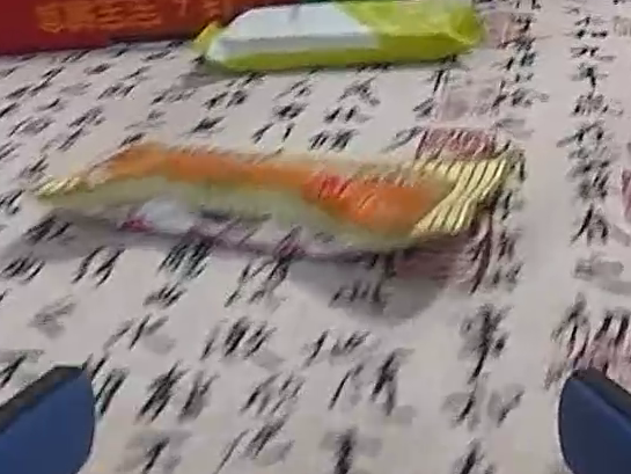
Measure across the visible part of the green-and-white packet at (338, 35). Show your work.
Actual span ~ 14.8 cm
Opposite edges: (196, 44), (483, 26)
Apparent span = sqrt((483 - 196)**2 + (44 - 26)**2) = 288 px
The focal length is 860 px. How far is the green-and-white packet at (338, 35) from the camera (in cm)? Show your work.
Distance = focal length * actual span / apparent span = 860 * 14.8 / 288 = 44.2 cm
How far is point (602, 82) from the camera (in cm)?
39.5
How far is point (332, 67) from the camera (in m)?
0.442
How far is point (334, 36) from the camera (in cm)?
43.3
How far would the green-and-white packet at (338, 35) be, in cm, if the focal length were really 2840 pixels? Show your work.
Distance = focal length * actual span / apparent span = 2840 * 14.8 / 288 = 145.9 cm
